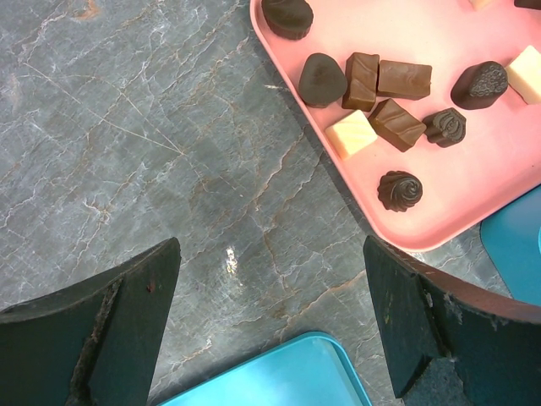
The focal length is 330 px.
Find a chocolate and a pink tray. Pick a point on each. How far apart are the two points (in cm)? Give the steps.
Chocolate: pixel (482, 84), depth ≈ 22.1 cm
Pink tray: pixel (472, 178), depth ≈ 23.6 cm
Gap across the image ≈ 6.2 cm
Depth gap = 23.6 − 22.1 = 1.5 cm
Distance = √(gap across the image² + depth gap²) = √(6.2² + 1.5²) = 6.4 cm
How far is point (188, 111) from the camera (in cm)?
23.3
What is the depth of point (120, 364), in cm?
9.2
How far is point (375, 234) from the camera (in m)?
0.237
